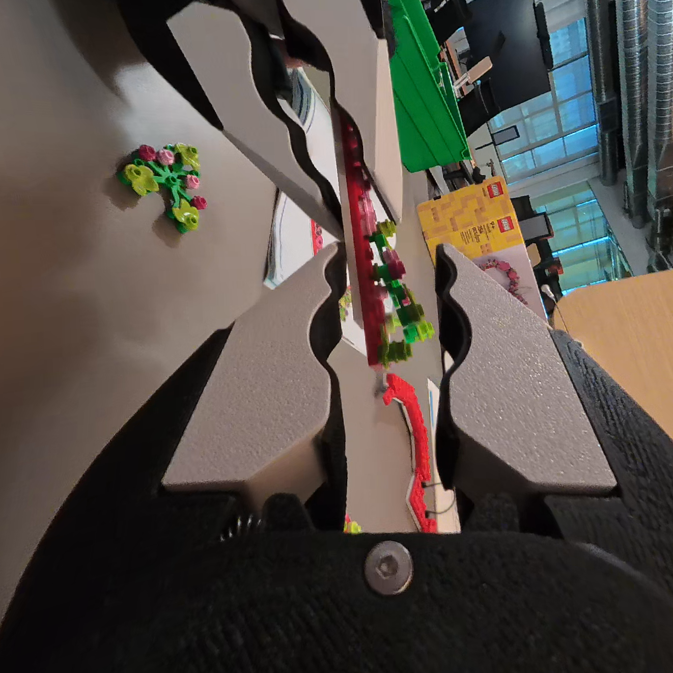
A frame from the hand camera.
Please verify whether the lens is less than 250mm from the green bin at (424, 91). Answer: no
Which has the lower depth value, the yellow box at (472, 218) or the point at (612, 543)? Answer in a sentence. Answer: Measured from the camera, the closer of the yellow box at (472, 218) and the point at (612, 543) is the point at (612, 543).
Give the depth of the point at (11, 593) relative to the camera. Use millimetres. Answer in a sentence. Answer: From where the picture was taken, the point at (11, 593) is about 137mm away.
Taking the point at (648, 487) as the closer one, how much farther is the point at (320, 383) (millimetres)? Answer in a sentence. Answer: Relative to the camera, the point at (320, 383) is deeper than the point at (648, 487) by 24mm.
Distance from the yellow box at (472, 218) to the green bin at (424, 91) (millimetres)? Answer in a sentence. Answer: The straight-line distance between the green bin at (424, 91) and the yellow box at (472, 218) is 196mm.
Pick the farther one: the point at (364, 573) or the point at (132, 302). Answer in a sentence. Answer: Of the two, the point at (364, 573) and the point at (132, 302), the farther is the point at (132, 302).
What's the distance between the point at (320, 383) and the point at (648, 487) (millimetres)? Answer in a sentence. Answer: The point at (320, 383) and the point at (648, 487) are 57mm apart.
